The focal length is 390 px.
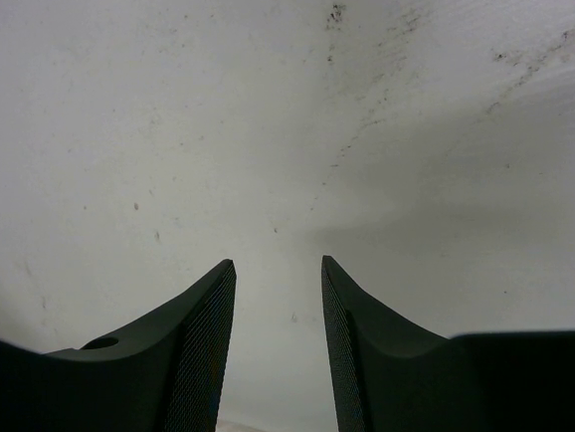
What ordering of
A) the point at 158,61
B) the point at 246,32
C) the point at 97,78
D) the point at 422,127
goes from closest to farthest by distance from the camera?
the point at 422,127 < the point at 246,32 < the point at 158,61 < the point at 97,78

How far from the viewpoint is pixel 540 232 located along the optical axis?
155mm

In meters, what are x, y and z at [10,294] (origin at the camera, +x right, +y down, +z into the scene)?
(-0.363, 0.102, 0.509)

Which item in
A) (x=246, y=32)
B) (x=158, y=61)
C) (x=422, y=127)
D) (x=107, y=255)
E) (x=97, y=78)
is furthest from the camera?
(x=107, y=255)

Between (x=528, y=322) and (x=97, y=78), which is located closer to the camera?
(x=528, y=322)

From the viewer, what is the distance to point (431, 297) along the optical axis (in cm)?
19.1

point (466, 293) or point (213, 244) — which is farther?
point (213, 244)

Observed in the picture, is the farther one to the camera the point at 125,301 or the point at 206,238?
the point at 125,301

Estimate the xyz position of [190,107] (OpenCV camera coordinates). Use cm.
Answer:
(-5.6, -6.3, 22.7)

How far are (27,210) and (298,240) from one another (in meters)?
0.316

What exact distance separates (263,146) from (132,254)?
169mm

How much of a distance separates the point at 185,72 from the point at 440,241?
0.163 meters

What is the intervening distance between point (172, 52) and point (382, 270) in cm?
16.6

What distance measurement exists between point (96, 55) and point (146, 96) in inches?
1.88

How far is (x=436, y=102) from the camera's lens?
158mm

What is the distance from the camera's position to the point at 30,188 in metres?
0.370

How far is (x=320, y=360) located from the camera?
24.8cm

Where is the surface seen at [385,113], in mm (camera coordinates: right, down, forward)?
(43, -44, 170)

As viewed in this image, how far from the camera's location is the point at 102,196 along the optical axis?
1.012ft

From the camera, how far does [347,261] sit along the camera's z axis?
20.9cm

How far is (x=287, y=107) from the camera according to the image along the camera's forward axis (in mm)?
194

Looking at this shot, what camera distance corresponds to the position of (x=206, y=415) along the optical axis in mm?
96
